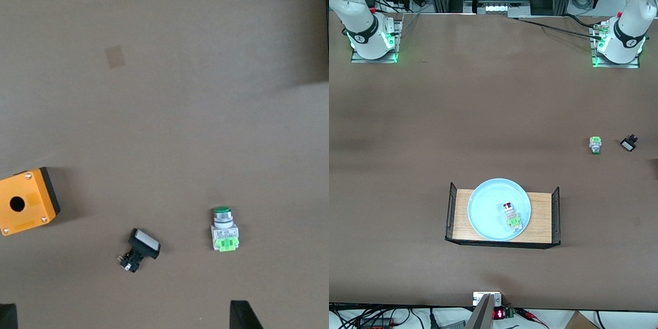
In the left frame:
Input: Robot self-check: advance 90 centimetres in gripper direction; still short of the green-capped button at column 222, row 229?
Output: no
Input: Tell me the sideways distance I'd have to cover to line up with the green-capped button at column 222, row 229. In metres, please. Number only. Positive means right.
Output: +0.121
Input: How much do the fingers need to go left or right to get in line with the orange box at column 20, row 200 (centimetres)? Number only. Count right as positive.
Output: -16.9
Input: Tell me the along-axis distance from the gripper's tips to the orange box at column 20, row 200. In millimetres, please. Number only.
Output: 339
